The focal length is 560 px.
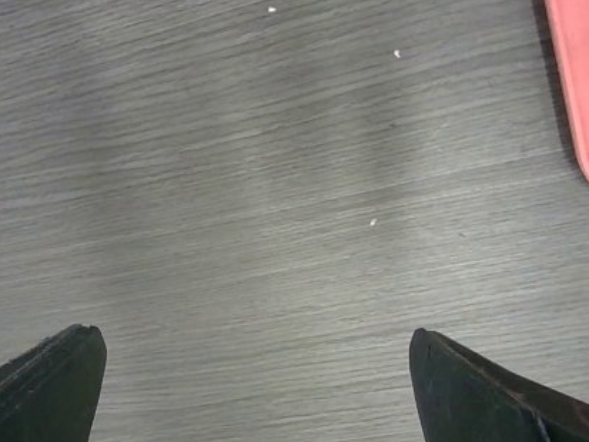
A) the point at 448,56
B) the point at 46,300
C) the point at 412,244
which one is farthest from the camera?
the point at 46,300

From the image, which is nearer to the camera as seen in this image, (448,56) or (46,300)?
(448,56)

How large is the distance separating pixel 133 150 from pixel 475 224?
0.161m

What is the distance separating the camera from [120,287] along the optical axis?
11.05 inches

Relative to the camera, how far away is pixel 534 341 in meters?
0.265

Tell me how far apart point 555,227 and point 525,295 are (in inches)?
1.33

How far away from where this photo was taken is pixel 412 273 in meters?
0.264

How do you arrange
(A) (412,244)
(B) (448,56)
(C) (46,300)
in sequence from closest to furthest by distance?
1. (B) (448,56)
2. (A) (412,244)
3. (C) (46,300)

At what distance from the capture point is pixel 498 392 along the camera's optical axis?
9.6 centimetres

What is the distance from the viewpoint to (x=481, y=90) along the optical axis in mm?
242

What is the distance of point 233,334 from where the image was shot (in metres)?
0.281

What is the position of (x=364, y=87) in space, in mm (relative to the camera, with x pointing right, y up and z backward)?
(29, 56, -246)

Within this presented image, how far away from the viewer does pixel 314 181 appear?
0.258 m

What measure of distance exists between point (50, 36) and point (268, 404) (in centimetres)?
20.7

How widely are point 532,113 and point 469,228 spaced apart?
5.4 centimetres

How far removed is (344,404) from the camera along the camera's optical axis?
28.4cm

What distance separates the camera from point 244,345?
0.281 m

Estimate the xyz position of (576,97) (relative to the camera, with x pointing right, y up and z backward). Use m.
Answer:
(0.114, 0.049, -0.235)

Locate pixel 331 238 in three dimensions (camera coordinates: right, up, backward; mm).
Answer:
(17, -9, -264)

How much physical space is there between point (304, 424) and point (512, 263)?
0.434ft

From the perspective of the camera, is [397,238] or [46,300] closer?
[397,238]
